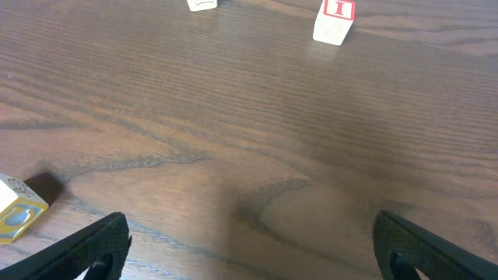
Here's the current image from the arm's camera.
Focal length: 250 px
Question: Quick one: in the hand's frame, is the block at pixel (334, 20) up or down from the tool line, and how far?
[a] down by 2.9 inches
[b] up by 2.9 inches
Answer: b

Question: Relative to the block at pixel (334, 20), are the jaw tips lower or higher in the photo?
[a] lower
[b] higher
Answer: a

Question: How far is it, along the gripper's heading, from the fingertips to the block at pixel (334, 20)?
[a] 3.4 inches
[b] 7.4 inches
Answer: b

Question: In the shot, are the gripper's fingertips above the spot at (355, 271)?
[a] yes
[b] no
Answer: a

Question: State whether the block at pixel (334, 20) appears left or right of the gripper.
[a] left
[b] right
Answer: b

